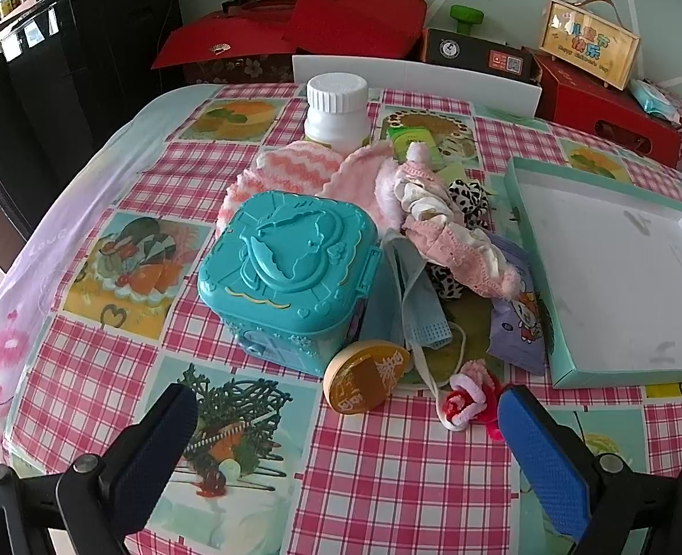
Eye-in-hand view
Q1. which one is more distant the white bottle at column 337, row 110 or the gold round tin at column 365, row 378
a: the white bottle
b: the gold round tin
A1. a

Q2. Let me know the depth of the pink knitted cloth at column 284, row 168.
a: 16.1cm
b: 26.0cm
c: 10.0cm
A2. b

Q3. hey which is further back, the pink frilly cloth at column 455, row 241 or the spot at pixel column 252, row 99
a: the spot at pixel column 252, row 99
b: the pink frilly cloth at column 455, row 241
A3. a

Q4. Could you figure out which of the teal plastic box at column 289, row 273 and the empty teal-rimmed tray at column 533, row 235 is farther away?
a: the teal plastic box
b: the empty teal-rimmed tray
A4. b

Q5. Camera-to-purple wipes packet at column 519, row 328 range?
a: 20.5cm
b: 9.5cm
A5. a

